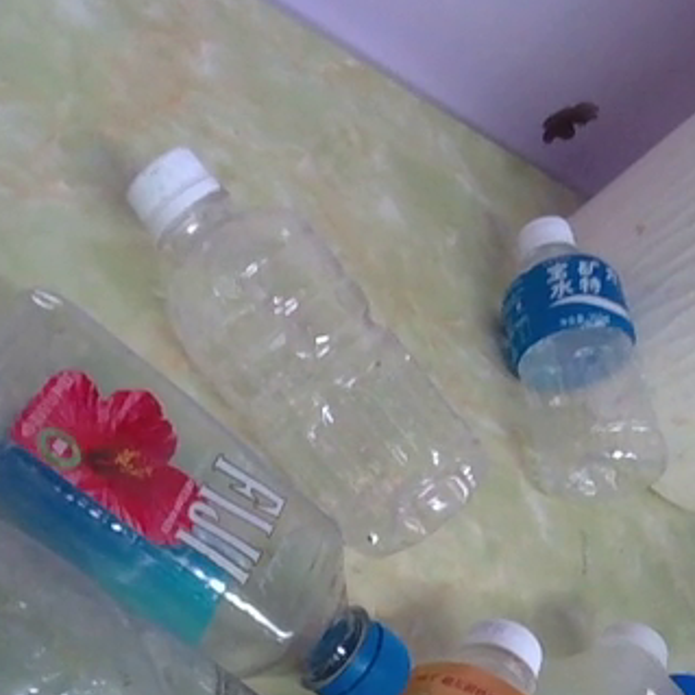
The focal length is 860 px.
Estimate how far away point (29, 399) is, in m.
0.225
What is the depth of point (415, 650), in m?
0.340
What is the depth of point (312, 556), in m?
0.249
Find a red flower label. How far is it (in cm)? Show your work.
Location: (107, 445)
Endpoints: (42, 388), (195, 500)
Size in pixels = √((195 - 42)² + (500 - 388)²) = 190 px
Actual size ≈ 5.1 cm
Distance from the camera = focal length × actual size / size in pixels = 860 × 5.1 / 190 = 23.1 cm
